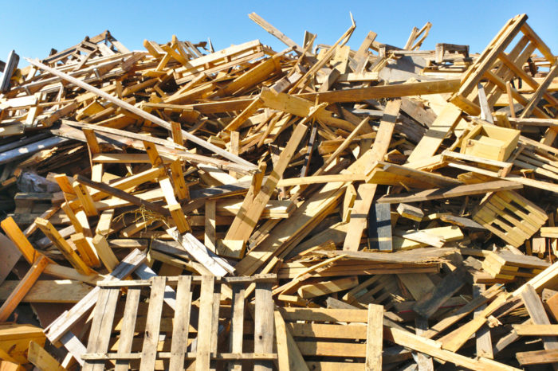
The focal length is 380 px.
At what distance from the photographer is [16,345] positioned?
3895 millimetres

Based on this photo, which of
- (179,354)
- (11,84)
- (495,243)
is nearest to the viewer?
(179,354)

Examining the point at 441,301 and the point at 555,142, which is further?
the point at 555,142

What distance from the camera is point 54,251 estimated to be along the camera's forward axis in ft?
16.8

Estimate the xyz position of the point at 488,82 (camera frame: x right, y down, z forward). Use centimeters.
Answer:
(362, -179, 664)

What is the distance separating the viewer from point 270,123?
21.2 ft

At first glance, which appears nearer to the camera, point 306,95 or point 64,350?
point 64,350

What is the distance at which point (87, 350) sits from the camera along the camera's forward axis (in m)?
3.76

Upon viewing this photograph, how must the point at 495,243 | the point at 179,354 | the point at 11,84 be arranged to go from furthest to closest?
1. the point at 11,84
2. the point at 495,243
3. the point at 179,354

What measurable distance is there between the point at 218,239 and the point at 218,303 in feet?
4.66

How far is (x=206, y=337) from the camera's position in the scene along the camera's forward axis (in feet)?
12.1

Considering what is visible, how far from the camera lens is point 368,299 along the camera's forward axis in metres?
4.85

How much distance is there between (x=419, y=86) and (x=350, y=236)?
260 cm

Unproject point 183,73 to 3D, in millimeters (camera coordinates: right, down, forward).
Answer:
(-2101, -2470, 8461)

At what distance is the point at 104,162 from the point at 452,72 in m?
7.23

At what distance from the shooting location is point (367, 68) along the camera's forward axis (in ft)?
29.0

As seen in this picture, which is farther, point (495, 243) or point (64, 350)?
point (495, 243)

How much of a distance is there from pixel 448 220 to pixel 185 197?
11.8 feet

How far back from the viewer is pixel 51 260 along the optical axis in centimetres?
478

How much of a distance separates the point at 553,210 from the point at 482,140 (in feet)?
5.01

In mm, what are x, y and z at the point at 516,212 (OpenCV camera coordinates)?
(3291, 371, 5324)

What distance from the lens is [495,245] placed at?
5410mm

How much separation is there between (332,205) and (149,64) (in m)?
6.30
